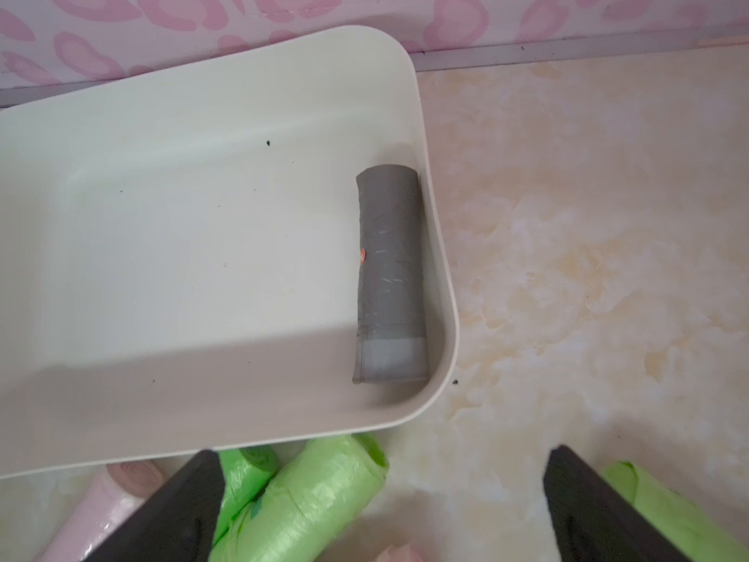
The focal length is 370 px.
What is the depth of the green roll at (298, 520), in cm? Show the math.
Real size ~ 5.0 cm
Edge pixels: (265, 489), (326, 546)
Size in pixels = sqrt((326 - 265)**2 + (546 - 489)**2) = 83 px
Depth = focal length * real size / size in pixels = 370 * 5.0 / 83 = 22.3 cm
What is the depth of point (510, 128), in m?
0.31
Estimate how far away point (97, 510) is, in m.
0.25
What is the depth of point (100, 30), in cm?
34.8
